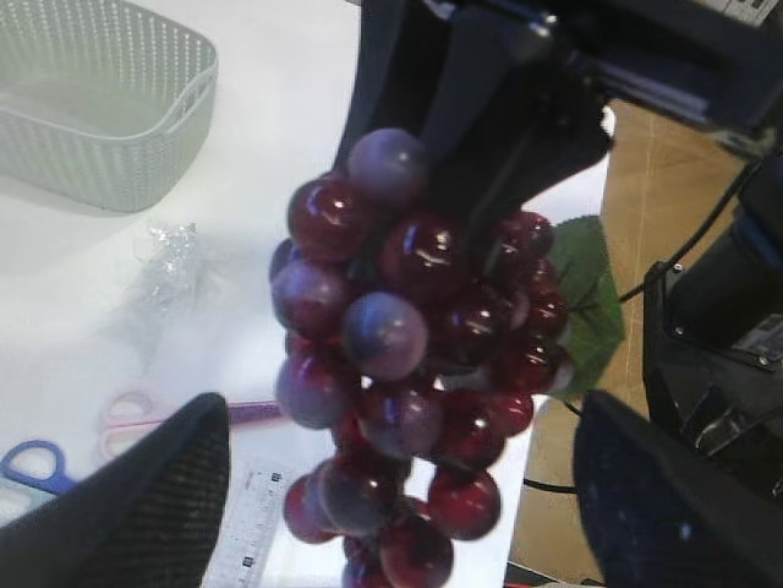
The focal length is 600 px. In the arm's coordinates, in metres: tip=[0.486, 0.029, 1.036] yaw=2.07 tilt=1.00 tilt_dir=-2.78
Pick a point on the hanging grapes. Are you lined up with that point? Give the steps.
Hanging grapes: at (392, 344)
Going straight down, the gripper lands at: (399, 439)
Offset right in the picture ≈ -0.005 m
Offset up in the picture ≈ 0.012 m
Picture right, in the arm's axes = (cos(yaw), sin(yaw)) = (cos(2.07), sin(2.07)) = (-0.479, 0.878)
Picture up, in the arm's axes = (-sin(yaw), cos(yaw)) = (-0.878, -0.479)
Move = offset right × picture right + offset up × picture up = -0.005 × (-0.479, 0.878) + 0.012 × (-0.878, -0.479) = (-0.008, -0.010) m
Target = tip + move = (0.486, 0.029) + (-0.008, -0.010) = (0.478, 0.019) m
Length of the move = √((-0.008)² + (-0.010)²) = 0.013 m
Lined up (within 0.02 m)? 0.013 < 0.02, so yes
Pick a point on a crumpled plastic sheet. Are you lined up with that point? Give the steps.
Crumpled plastic sheet: at (173, 251)
Going straight down, the gripper lands at: (399, 439)
Offset right in the picture ≈ -0.118 m
Offset up in the picture ≈ 0.240 m
Picture right, in the arm's axes = (cos(yaw), sin(yaw)) = (cos(2.07), sin(2.07)) = (-0.479, 0.878)
Picture up, in the arm's axes = (-sin(yaw), cos(yaw)) = (-0.878, -0.479)
Move = offset right × picture right + offset up × picture up = -0.118 × (-0.479, 0.878) + 0.240 × (-0.878, -0.479) = (-0.154, -0.219) m
Target = tip + move = (0.486, 0.029) + (-0.154, -0.219) = (0.332, -0.190) m
Length of the move = √((-0.154)² + (-0.219)²) = 0.268 m
Lined up (within 0.02 m)? 0.268 ≥ 0.02, so no
